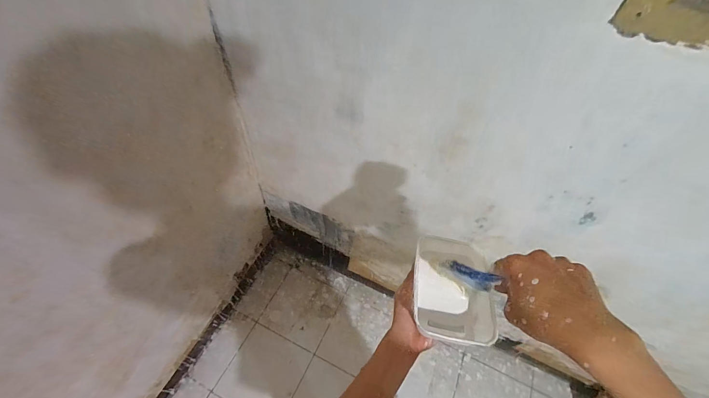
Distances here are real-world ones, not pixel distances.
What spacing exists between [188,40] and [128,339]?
87.5 centimetres

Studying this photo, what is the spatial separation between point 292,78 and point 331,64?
0.131 metres

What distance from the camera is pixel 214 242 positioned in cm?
115.3

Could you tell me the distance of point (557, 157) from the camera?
0.620 meters

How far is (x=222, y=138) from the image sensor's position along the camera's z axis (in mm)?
952

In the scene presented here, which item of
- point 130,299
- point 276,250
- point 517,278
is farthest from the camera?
point 276,250

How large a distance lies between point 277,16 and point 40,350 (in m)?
0.908

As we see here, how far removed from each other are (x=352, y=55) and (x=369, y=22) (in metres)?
0.080

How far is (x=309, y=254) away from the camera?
164.8 centimetres

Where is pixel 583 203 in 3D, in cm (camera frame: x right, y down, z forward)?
(48.9, 1.0, 67.1)

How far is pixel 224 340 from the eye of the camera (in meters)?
1.408

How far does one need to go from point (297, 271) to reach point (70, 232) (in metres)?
1.047

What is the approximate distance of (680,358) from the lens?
90.9cm

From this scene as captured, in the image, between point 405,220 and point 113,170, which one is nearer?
point 113,170

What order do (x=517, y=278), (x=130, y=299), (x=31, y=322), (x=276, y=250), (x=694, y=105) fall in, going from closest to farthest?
1. (x=517, y=278)
2. (x=694, y=105)
3. (x=31, y=322)
4. (x=130, y=299)
5. (x=276, y=250)

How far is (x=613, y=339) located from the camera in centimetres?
24.8

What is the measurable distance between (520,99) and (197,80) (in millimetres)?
745

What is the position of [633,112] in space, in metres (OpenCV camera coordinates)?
(0.448, -0.140, 0.506)

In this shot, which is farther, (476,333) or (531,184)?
(531,184)

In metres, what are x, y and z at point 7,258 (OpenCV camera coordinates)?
(-0.614, 0.106, 0.557)

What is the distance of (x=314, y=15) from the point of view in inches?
25.09

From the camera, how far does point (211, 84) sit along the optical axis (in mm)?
838

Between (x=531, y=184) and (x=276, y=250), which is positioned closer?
(x=531, y=184)
